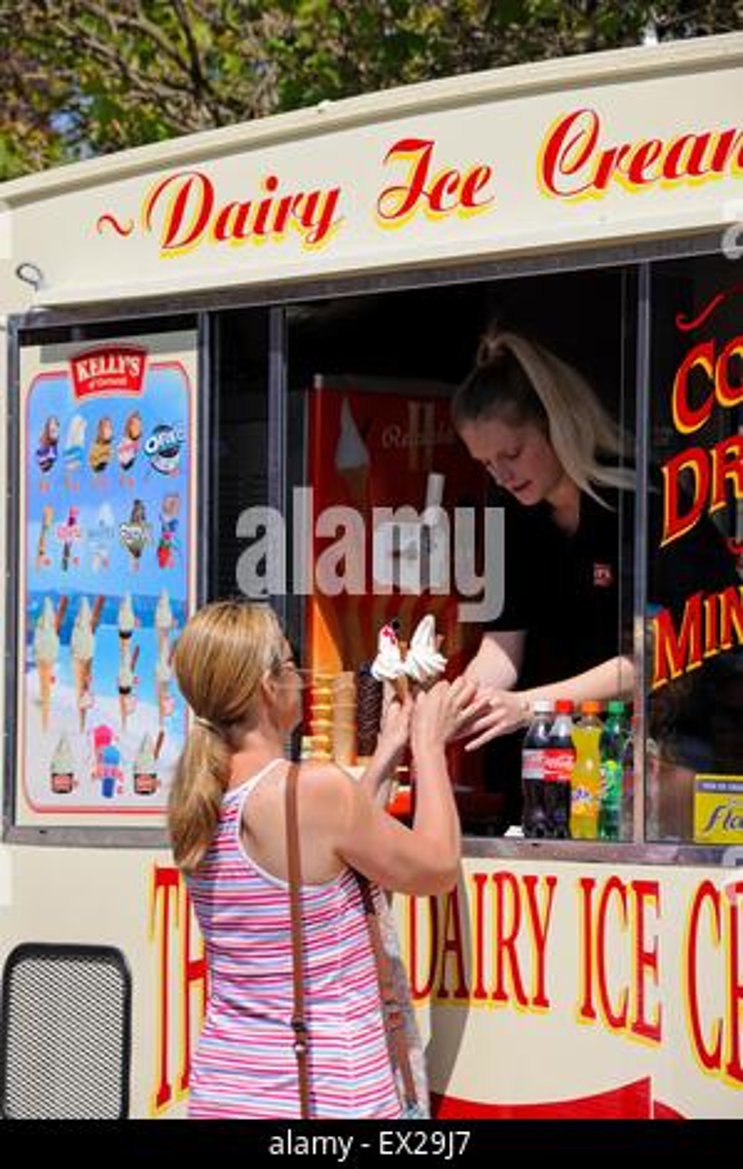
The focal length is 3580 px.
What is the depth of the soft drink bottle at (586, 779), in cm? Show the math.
Endpoints: (589, 701), (583, 840)
Actual size ≈ 30.5 cm
Size in the image = √((589 - 583)² + (840 - 701)²) = 139 px
Depth = focal length × actual size / size in the image = 3580 × 30.5 / 139 = 785.5 cm
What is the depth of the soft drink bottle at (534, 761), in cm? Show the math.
Endpoints: (537, 703), (532, 838)
Actual size ≈ 30.2 cm
Size in the image = √((537 - 532)² + (838 - 703)²) = 135 px
Depth = focal length × actual size / size in the image = 3580 × 30.2 / 135 = 800.9 cm
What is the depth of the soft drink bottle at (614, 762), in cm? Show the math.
Endpoints: (617, 700), (607, 840)
Actual size ≈ 30.7 cm
Size in the image = √((617 - 607)² + (840 - 700)²) = 140 px
Depth = focal length × actual size / size in the image = 3580 × 30.7 / 140 = 785.0 cm
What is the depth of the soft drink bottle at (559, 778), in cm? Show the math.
Endpoints: (562, 700), (556, 839)
Actual size ≈ 30.8 cm
Size in the image = √((562 - 556)² + (839 - 700)²) = 139 px
Depth = focal length × actual size / size in the image = 3580 × 30.8 / 139 = 793.3 cm
